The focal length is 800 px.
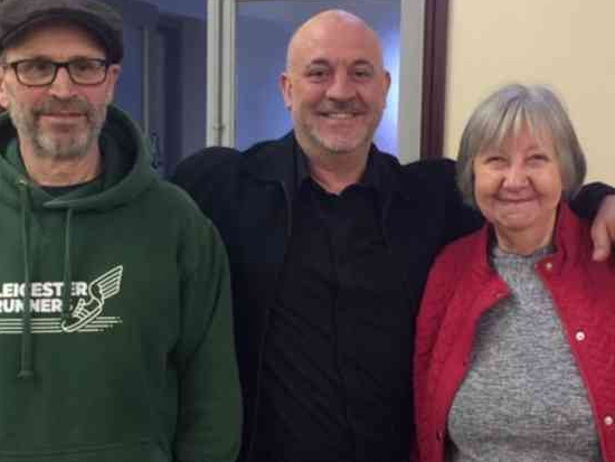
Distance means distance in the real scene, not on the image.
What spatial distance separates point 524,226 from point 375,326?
0.37 meters

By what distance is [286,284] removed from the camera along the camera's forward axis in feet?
5.23

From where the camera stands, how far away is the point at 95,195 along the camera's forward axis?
1.38 meters

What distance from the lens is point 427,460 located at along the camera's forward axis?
4.85ft

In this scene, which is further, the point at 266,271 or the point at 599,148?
the point at 599,148

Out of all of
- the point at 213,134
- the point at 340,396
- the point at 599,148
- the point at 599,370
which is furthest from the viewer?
the point at 213,134

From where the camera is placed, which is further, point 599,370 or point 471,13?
point 471,13

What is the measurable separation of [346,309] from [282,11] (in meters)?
1.65

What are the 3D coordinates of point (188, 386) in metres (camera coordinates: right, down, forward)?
(-0.21, 0.28, 1.45)

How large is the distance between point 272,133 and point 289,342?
5.39 feet

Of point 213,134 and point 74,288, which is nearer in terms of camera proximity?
point 74,288

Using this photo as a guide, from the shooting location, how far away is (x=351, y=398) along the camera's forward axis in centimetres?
157

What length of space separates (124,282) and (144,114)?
3.25m

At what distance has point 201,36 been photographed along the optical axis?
5.16 meters

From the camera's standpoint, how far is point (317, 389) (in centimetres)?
158

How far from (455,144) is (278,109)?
0.80 meters

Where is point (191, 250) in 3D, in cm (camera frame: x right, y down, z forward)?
(-21, 3, 143)

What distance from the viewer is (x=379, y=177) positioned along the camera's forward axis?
169 cm

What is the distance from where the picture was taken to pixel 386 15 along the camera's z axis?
2792 mm

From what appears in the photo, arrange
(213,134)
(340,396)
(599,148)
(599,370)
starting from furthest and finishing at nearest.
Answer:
1. (213,134)
2. (599,148)
3. (340,396)
4. (599,370)

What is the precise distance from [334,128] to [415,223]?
0.26 meters

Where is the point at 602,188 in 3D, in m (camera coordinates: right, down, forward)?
(0.57, -0.08, 1.55)

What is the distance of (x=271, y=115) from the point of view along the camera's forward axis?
3.10 meters
